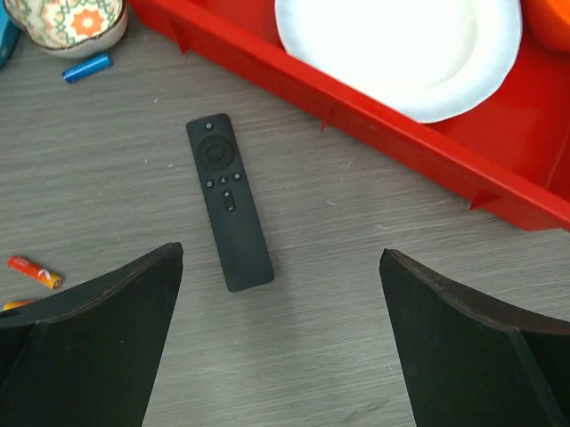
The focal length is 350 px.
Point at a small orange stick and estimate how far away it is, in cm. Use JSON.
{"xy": [24, 266], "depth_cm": 27.0}
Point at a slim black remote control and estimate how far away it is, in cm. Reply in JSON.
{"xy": [238, 235], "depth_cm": 27.9}
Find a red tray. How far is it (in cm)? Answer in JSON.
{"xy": [500, 155], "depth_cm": 31.0}
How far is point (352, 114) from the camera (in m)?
0.24
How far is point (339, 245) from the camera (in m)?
0.29
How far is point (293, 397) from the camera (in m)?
0.27
